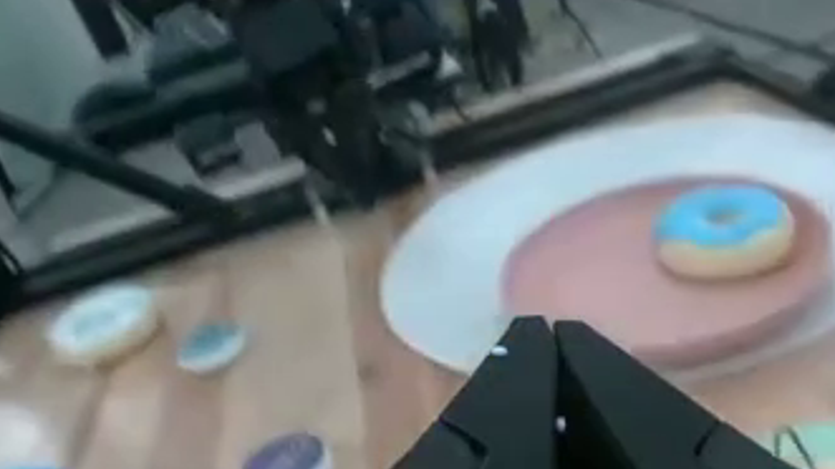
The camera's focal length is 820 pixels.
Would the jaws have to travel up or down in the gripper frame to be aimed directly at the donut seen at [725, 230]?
down
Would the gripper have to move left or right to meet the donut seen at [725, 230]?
right
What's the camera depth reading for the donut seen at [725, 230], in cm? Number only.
47.3
